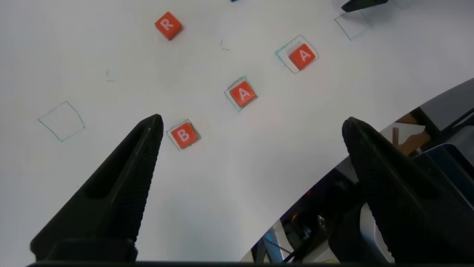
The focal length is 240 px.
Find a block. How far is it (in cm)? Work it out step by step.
Location: (168, 25)
Endpoints: (161, 33), (175, 18)
Size in pixels = √((175 - 161)² + (33 - 18)²) = 21 px
Physical size ≈ 3.1 cm
Distance from the camera = focal length · physical size / size in pixels = 240 · 3.1 / 21 = 35.4 cm
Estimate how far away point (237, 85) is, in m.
0.369
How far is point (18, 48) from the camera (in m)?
0.362
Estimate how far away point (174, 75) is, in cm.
37.7
